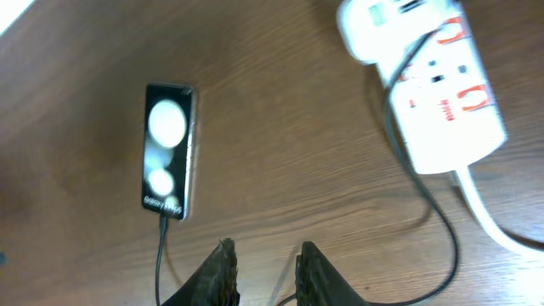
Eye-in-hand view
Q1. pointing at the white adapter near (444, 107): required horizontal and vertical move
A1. 5.3in to the right, then 0.6in up.

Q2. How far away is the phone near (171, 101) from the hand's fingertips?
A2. 10.8in.

